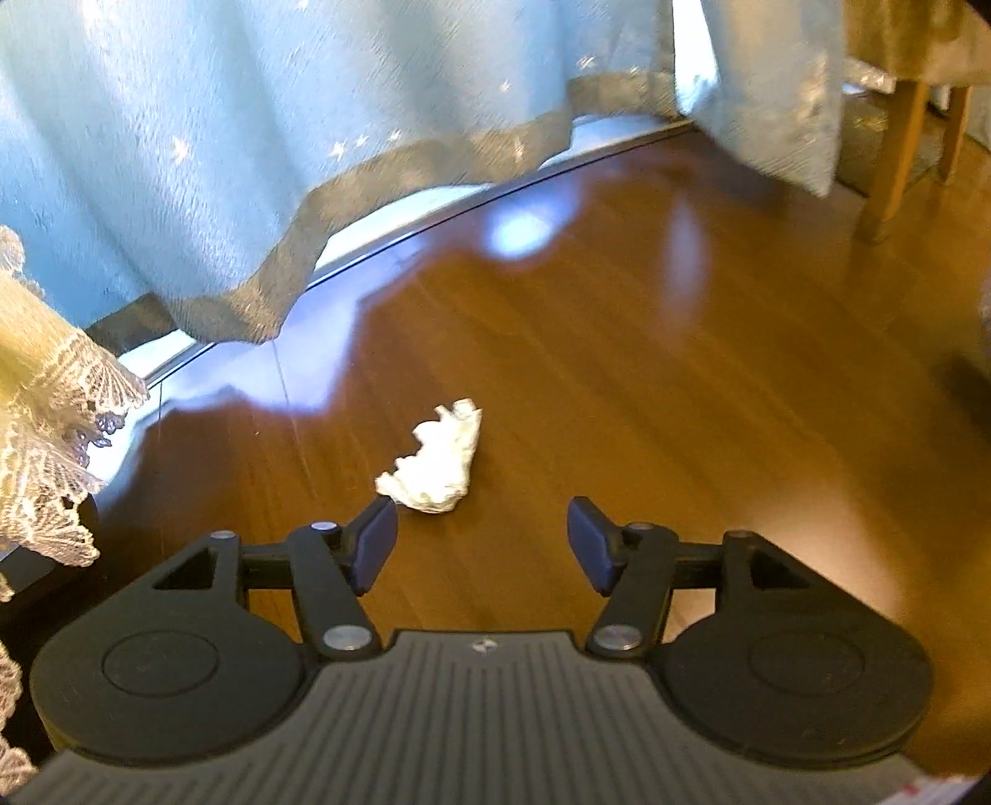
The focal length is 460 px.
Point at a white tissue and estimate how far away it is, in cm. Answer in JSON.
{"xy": [428, 482], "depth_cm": 24.9}
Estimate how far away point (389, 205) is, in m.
0.463
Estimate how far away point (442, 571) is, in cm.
24.1
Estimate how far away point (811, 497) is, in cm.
21.9
